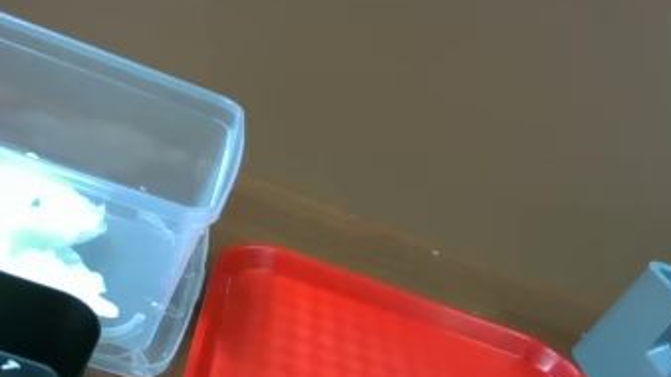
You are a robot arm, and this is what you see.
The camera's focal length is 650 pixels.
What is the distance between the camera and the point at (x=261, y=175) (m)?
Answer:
Approx. 0.621 meters.
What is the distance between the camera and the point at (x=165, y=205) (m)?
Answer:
Approx. 0.284 meters.
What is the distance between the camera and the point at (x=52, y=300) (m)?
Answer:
Approx. 0.297 meters.
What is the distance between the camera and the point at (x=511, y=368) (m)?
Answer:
Approx. 0.491 meters.
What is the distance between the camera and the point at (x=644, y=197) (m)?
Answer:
Approx. 0.651 meters.
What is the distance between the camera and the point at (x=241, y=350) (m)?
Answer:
Approx. 0.380 meters.
